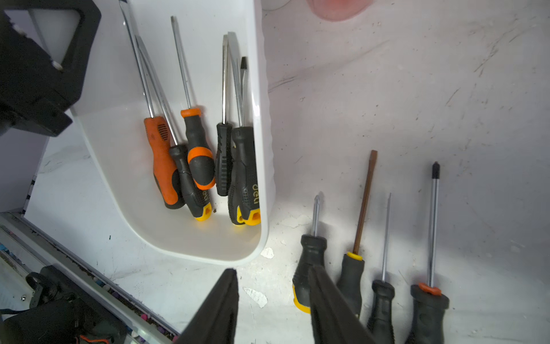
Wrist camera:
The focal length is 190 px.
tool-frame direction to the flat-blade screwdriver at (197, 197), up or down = down
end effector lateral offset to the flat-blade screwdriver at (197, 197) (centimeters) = left by 8.4
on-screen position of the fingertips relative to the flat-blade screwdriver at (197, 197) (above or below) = below
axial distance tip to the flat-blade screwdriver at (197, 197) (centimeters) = 11.6
